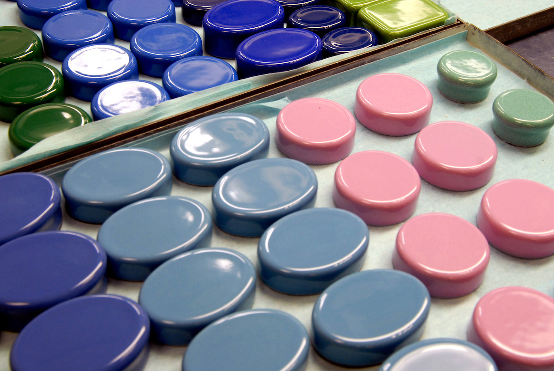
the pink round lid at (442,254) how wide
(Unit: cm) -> About 4.1cm.
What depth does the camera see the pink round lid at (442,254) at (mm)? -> About 333mm.
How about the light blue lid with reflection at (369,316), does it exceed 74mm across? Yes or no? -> No.
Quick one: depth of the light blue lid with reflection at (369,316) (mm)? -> About 308mm.
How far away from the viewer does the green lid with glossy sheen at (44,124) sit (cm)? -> About 40.0cm.
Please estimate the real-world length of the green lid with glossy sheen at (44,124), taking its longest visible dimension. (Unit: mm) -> About 41mm.
